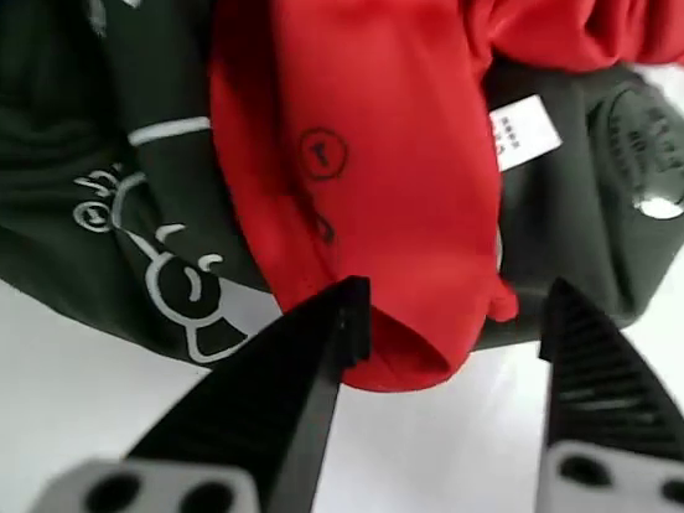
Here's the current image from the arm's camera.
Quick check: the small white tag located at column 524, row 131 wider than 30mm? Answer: No.
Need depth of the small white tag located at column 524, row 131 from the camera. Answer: 14.1cm.
